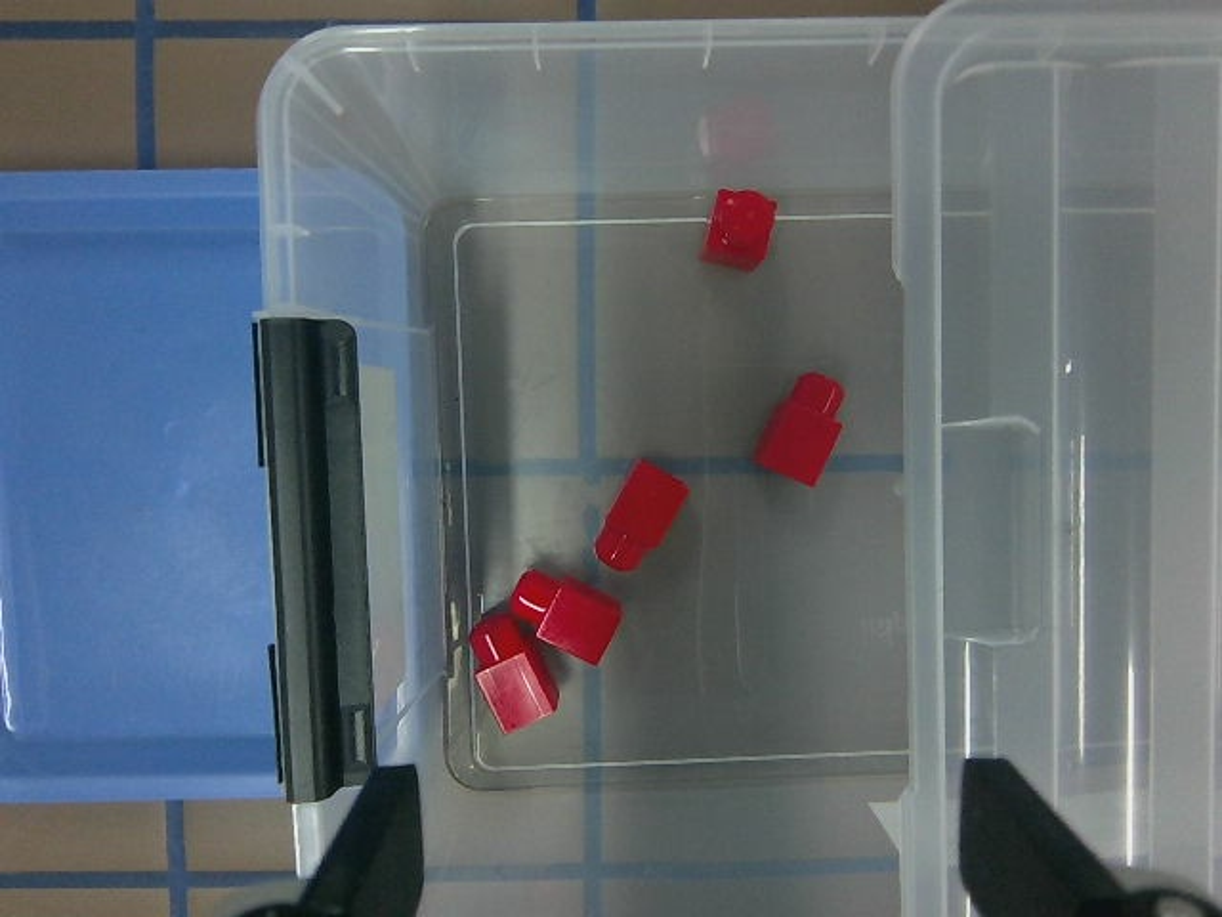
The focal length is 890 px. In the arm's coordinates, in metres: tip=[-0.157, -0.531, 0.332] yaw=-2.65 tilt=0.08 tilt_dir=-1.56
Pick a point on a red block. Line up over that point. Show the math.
Red block: at (652, 497)
Where the gripper would land: (623, 547)
Gap right in the picture: about 0.015 m
Gap up in the picture: about 0.026 m
Picture right, in the arm's axes = (cos(yaw), sin(yaw)) = (cos(-2.65), sin(-2.65)) = (-0.882, -0.472)
Picture up, in the arm's axes = (-sin(yaw), cos(yaw)) = (0.472, -0.882)
Move = gap right * picture right + gap up * picture up = 0.015 * (-0.882, -0.472) + 0.026 * (0.472, -0.882) = (-0.001, -0.030) m
Goal = tip + move = (-0.157, -0.531) + (-0.001, -0.030) = (-0.158, -0.561) m
Length of the move = sqrt((-0.001)^2 + (-0.030)^2) = 0.030 m
Lined up before the move (within 0.02 m)? 0.030 >= 0.02, so no
